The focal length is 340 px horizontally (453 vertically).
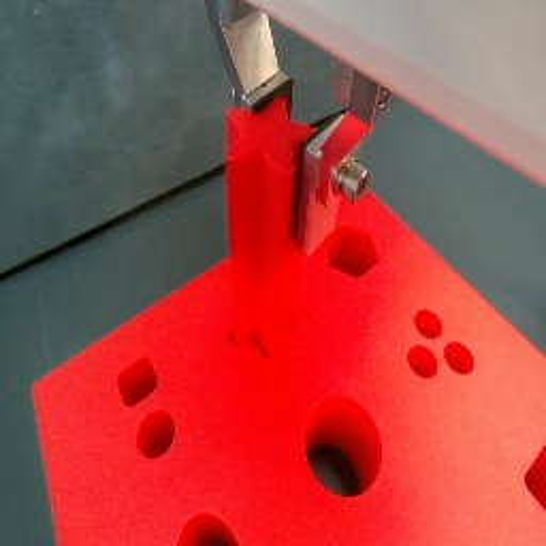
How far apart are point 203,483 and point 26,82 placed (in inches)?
10.73

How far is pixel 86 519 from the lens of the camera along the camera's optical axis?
0.456 ft

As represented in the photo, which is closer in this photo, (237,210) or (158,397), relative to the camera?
(237,210)

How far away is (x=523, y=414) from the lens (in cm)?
16.0

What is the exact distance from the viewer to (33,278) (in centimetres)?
27.0

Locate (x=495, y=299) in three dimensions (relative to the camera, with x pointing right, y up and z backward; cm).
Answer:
(17.9, -1.4, -25.8)

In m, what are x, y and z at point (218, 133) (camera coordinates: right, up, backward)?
(-0.047, 0.104, -0.326)

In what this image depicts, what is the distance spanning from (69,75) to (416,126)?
1.151 feet

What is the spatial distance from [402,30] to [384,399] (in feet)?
0.433

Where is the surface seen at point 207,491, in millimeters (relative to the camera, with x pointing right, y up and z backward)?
(-26, -71, -145)

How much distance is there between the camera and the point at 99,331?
244 mm

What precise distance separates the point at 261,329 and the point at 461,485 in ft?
0.336

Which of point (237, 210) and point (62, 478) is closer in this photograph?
point (237, 210)

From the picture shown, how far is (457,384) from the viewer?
0.553 feet

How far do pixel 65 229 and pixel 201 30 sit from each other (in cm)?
18.3

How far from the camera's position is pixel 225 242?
289 millimetres

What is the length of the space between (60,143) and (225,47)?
222mm

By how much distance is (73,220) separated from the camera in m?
0.281

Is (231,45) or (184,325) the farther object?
(184,325)

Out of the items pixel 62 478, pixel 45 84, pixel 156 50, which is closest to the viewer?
pixel 62 478

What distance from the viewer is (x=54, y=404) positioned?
0.166 metres

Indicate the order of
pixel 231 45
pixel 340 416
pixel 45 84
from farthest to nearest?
pixel 45 84
pixel 340 416
pixel 231 45

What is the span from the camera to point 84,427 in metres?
0.159
